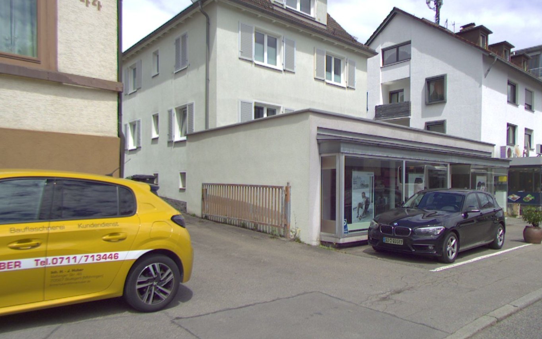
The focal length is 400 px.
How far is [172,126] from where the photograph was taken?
673 inches

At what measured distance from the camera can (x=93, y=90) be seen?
6251 millimetres

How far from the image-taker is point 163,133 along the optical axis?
17930 mm

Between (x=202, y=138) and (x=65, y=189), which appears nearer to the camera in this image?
(x=65, y=189)

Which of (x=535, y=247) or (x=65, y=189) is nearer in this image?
(x=65, y=189)

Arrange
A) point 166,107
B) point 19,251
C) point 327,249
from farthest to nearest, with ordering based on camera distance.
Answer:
1. point 166,107
2. point 327,249
3. point 19,251

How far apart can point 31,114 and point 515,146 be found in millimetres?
25188

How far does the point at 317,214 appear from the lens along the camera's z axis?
9368 mm

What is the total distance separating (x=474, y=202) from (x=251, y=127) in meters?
5.97

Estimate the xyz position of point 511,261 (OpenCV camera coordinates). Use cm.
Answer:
(482, 178, 770)

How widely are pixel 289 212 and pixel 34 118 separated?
5.71m

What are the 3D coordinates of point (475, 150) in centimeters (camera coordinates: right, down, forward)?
(790, -70, 1508)

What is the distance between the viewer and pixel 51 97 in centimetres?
587

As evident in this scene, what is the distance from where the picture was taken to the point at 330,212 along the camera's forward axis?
10360 mm

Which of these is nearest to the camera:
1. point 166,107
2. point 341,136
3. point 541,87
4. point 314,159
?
point 314,159

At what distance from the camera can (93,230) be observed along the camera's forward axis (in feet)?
12.8

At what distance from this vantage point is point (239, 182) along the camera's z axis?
1145cm

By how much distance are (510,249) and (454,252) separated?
240 cm

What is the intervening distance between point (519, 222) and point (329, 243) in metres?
10.7

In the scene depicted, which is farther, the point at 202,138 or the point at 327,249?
the point at 202,138

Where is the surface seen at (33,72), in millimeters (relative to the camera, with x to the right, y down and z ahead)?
(-3286, -1290, 5629)

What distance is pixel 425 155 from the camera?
11153 millimetres

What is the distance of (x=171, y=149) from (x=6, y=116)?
11.7m
